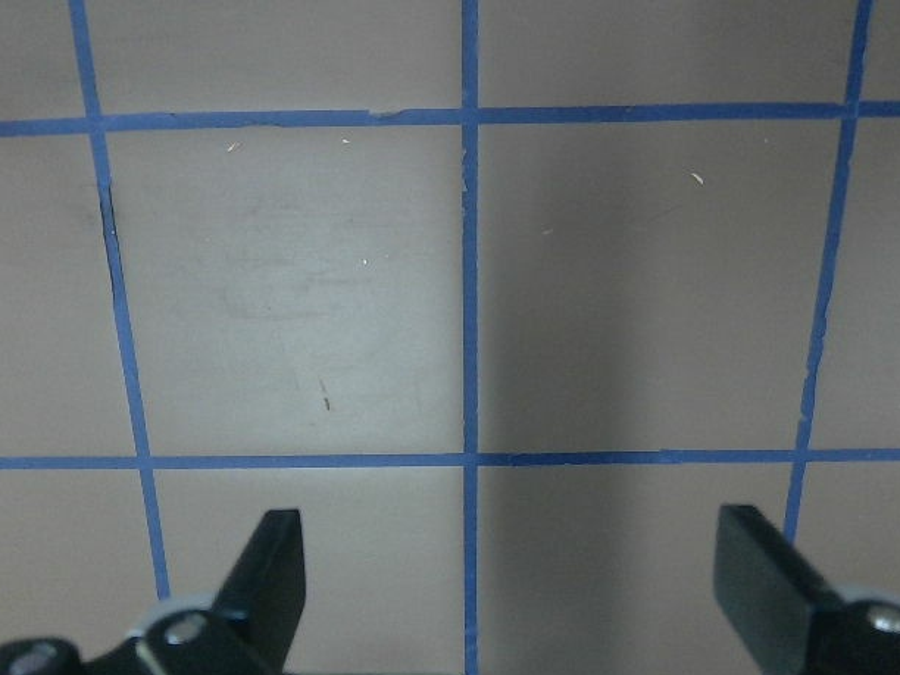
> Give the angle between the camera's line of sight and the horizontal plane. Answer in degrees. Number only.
75
